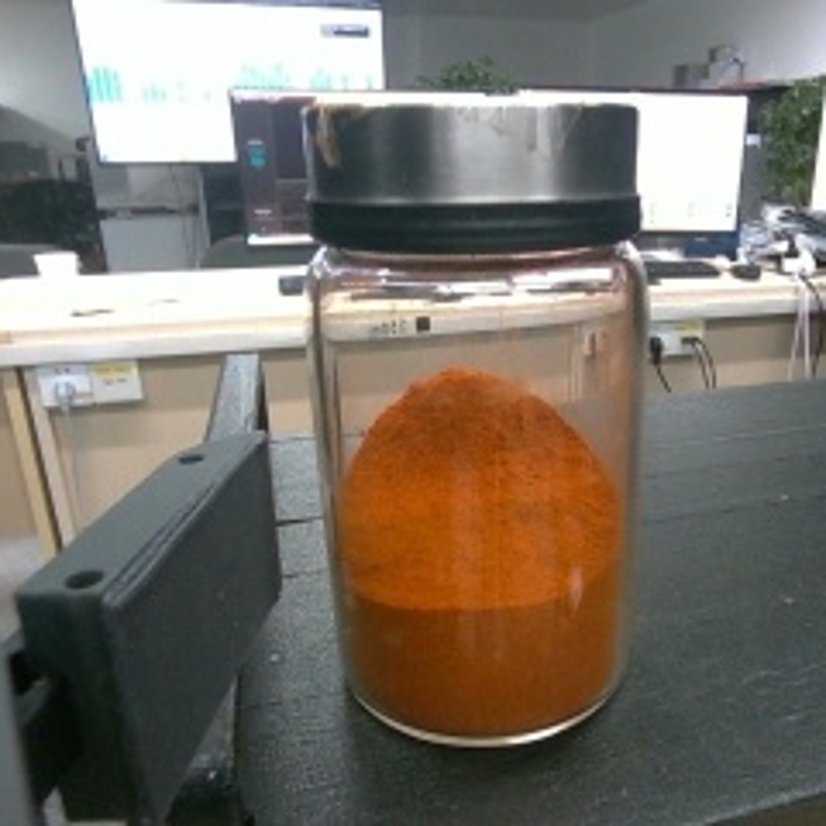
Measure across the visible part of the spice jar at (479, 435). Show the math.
Real span ≈ 12.8 cm
Edge pixels: (474, 99), (485, 746)
Apparent span = sqrt((485 - 474)^2 + (746 - 99)^2) = 647 px
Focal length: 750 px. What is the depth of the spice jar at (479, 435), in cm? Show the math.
Distance from the camera = focal length * real span / apparent span = 750 * 12.8 / 647 = 14.8 cm
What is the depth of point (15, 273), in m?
2.036
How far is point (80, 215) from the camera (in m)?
4.113
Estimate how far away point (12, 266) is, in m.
2.047
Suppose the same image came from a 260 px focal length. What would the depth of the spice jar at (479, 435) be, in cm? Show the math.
Distance from the camera = focal length * real span / apparent span = 260 * 12.8 / 647 = 5.1 cm
